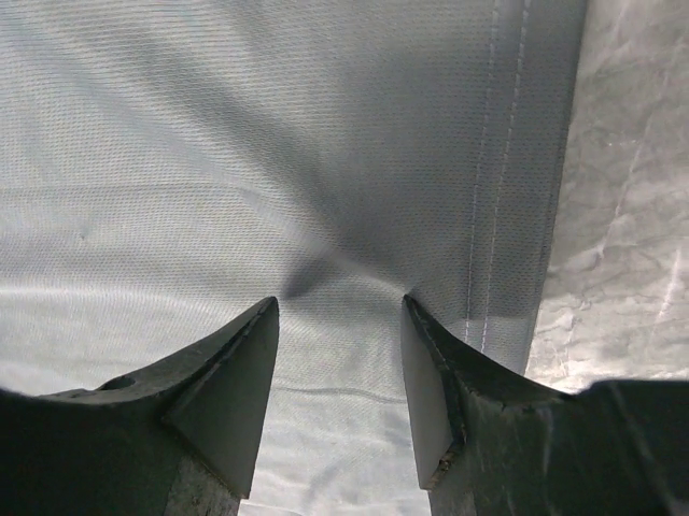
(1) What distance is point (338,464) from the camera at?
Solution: I'd say 230 mm.
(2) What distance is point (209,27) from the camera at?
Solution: I'd say 107 mm.
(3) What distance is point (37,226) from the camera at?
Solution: I'd say 160 mm.
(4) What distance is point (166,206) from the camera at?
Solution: I'd say 144 mm.
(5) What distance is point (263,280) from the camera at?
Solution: I'd say 155 mm.
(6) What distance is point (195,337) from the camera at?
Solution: I'd say 182 mm.
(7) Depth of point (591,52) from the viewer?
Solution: 97 mm from the camera.
